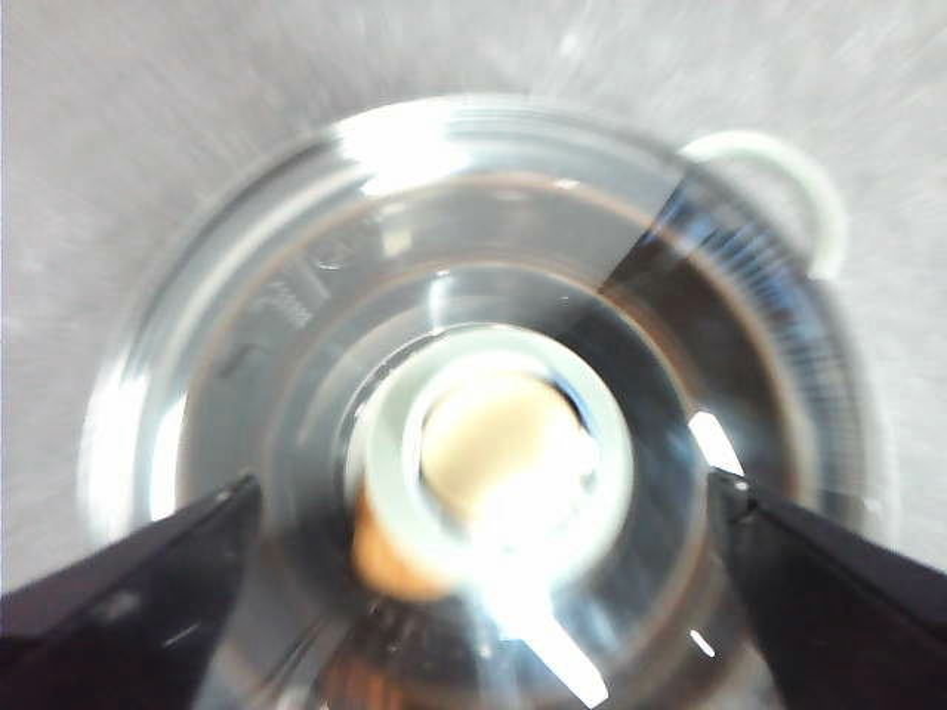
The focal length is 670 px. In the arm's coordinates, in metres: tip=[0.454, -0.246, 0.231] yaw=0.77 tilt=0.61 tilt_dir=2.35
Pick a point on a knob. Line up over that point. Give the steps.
Knob: pixel (497, 459)
Spot straight below the gripper: (485, 497)
Error right in the image ≈ 0.003 m
Error up in the image ≈ 0.009 m
Image right, in the arm's axes = (cos(yaw), sin(yaw)) = (cos(0.77), sin(0.77)) = (0.718, 0.696)
Image up, in the arm's axes = (-sin(yaw), cos(yaw)) = (-0.696, 0.718)
Move = error right * image right + error up * image up = 0.003 * (0.718, 0.696) + 0.009 * (-0.696, 0.718) = (-0.004, 0.009) m
Goal = tip + move = (0.454, -0.246) + (-0.004, 0.009) = (0.450, -0.237) m
Length of the move = sqrt((-0.004)^2 + 0.009^2) = 0.010 m
Lined up before moving (within 0.02 m)? 0.010 < 0.02, so yes
